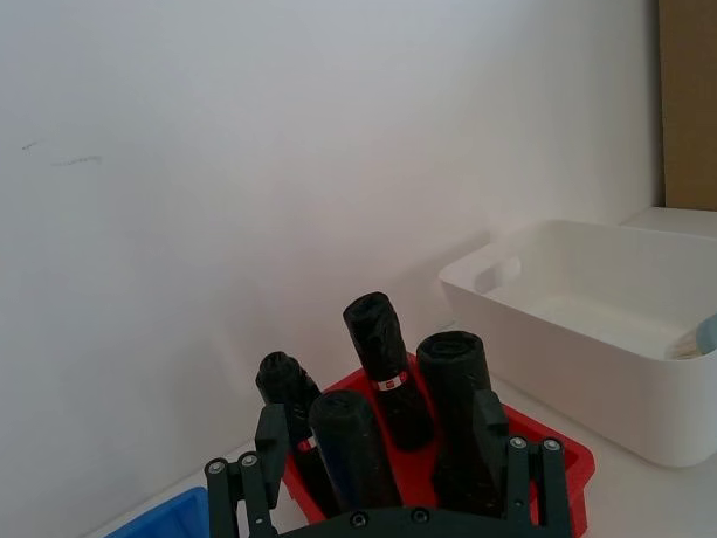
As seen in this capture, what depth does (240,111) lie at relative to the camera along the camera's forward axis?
1.552 feet

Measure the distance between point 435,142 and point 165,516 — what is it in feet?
1.631

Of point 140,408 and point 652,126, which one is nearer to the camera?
point 140,408

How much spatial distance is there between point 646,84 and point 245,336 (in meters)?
0.765

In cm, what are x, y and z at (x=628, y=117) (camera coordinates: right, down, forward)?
(45.3, -25.4, 75.9)

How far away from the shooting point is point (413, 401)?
1.409 feet

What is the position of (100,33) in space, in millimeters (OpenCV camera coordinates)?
(-231, -210, 405)

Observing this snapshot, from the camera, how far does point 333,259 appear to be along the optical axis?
0.556 meters

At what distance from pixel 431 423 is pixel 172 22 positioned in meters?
0.455

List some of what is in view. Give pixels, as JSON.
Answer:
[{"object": "white box", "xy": [547, 315]}]

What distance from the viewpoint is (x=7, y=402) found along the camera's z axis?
16.64 inches

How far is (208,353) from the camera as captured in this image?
505 millimetres

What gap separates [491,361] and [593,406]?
133 mm

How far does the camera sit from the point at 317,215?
1.757ft

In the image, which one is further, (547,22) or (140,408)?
(547,22)

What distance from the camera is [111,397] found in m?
0.465

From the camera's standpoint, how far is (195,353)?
498 millimetres

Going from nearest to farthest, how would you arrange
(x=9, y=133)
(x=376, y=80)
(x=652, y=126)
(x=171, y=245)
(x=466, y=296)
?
(x=9, y=133) → (x=171, y=245) → (x=466, y=296) → (x=376, y=80) → (x=652, y=126)
